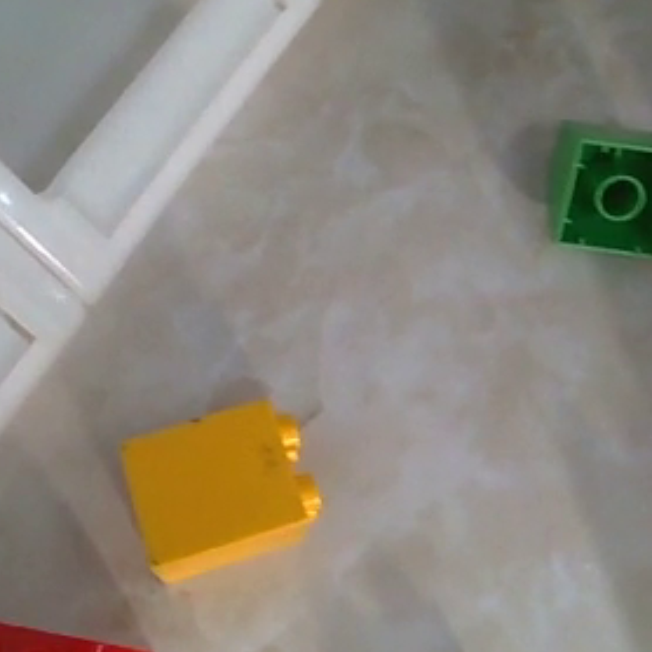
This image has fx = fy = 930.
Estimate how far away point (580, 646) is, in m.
0.23
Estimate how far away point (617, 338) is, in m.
0.27
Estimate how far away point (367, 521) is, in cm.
24.6
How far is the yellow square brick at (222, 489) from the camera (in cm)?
21.6
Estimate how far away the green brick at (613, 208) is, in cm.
25.9
